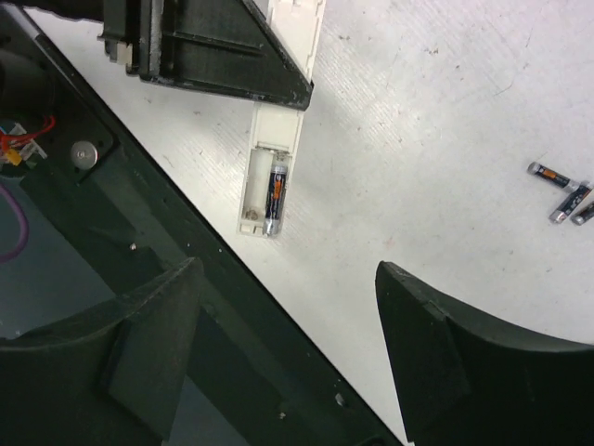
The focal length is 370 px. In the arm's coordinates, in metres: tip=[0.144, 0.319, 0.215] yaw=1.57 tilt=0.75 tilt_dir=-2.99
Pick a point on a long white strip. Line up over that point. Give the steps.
Long white strip: at (293, 19)
Going straight down, the gripper lands at: (321, 213)
Offset right in the picture ≈ -0.005 m
Offset up in the picture ≈ 0.117 m
Picture right, in the arm's axes = (cos(yaw), sin(yaw)) = (cos(1.57), sin(1.57)) = (0.001, 1.000)
Picture up, in the arm's axes = (-sin(yaw), cos(yaw)) = (-1.000, 0.001)
Move = offset right × picture right + offset up × picture up = -0.005 × (0.001, 1.000) + 0.117 × (-1.000, 0.001) = (-0.117, -0.005) m
Goal = tip + move = (0.144, 0.319) + (-0.117, -0.005) = (0.027, 0.314) m
Distance to move = √((-0.117)² + (-0.005)²) = 0.117 m
Lined up to begin with (within 0.02 m)? 0.117 ≥ 0.02, so no
